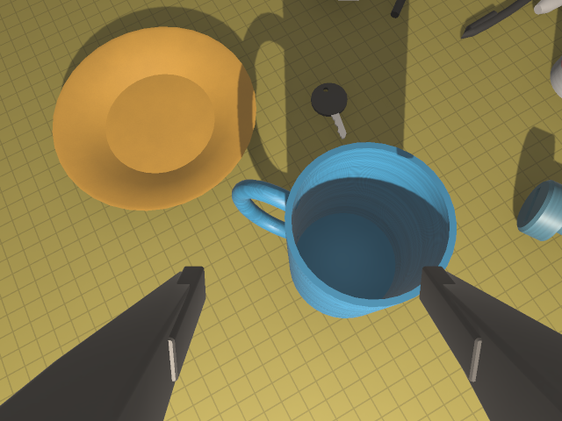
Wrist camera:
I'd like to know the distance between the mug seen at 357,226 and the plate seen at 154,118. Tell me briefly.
17.2cm or so.

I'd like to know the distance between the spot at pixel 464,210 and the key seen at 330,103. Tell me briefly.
12.4cm or so.

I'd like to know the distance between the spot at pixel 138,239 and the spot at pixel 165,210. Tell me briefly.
2.8cm or so.

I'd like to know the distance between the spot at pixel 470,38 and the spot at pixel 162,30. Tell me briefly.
24.2cm or so.

